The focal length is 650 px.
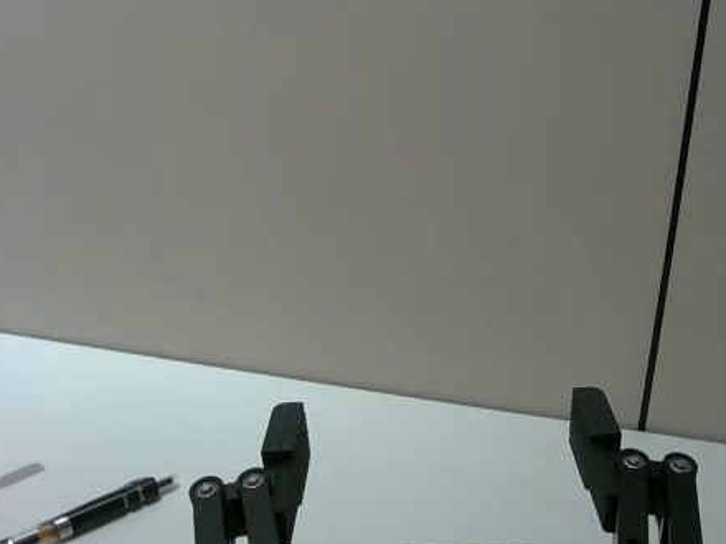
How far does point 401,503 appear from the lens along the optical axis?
14.16 inches

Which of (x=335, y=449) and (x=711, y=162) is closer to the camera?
(x=711, y=162)

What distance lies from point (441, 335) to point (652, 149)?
174 millimetres

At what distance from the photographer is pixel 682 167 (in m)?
0.328

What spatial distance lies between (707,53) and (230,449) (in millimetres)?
346

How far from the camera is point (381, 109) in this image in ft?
1.224

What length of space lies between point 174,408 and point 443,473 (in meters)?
0.184

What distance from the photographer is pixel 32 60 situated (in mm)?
444

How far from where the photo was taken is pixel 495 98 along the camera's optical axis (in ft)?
1.140

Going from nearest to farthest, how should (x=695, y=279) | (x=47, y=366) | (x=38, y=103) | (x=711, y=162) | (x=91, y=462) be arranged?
(x=711, y=162), (x=695, y=279), (x=91, y=462), (x=38, y=103), (x=47, y=366)

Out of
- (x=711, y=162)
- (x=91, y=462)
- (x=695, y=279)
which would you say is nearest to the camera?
(x=711, y=162)

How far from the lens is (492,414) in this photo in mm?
422

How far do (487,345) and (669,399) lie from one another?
115mm

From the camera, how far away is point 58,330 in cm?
53.8

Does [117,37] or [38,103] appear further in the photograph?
[38,103]

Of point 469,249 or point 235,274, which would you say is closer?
point 469,249

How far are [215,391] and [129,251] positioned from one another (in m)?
0.119

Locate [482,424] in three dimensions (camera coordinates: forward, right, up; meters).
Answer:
(0.415, 0.076, -0.097)

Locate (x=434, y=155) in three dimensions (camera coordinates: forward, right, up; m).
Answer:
(0.374, 0.042, 0.068)

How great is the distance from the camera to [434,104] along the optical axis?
0.361m

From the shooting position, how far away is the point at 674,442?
0.386 m

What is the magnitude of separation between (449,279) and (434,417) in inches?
3.63

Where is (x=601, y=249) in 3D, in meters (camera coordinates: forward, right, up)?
(0.362, 0.137, 0.013)
